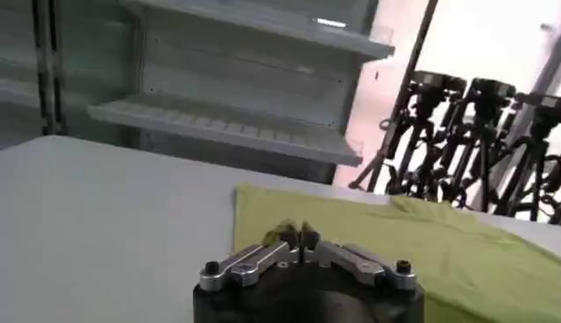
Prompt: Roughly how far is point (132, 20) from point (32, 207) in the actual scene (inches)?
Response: 40.0

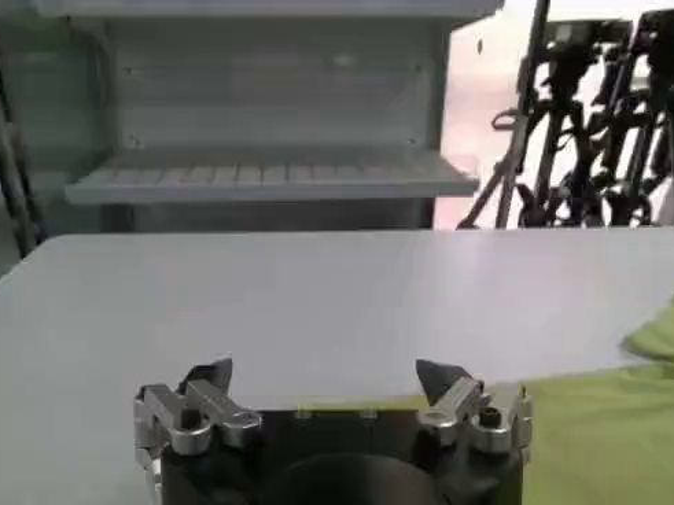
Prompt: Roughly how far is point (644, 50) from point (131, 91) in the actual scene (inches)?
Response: 50.2

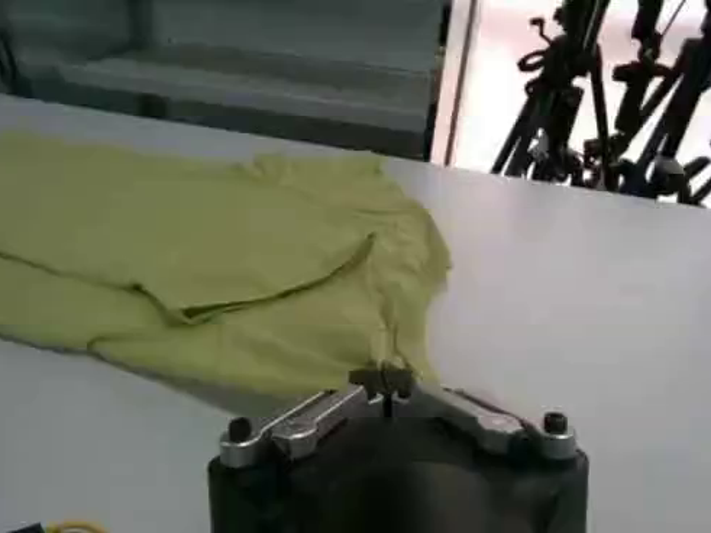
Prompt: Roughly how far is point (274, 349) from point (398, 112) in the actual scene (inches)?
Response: 31.5

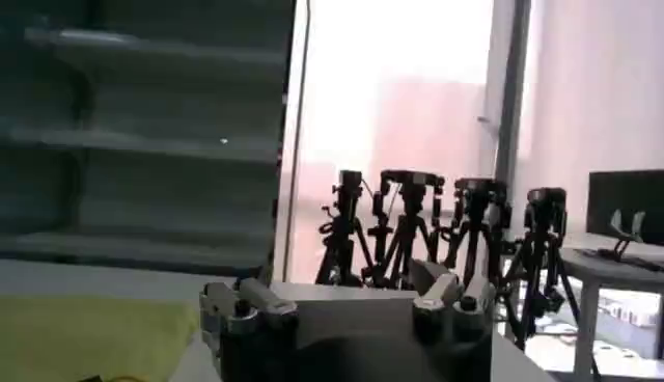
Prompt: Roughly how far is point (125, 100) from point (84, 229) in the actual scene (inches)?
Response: 22.8

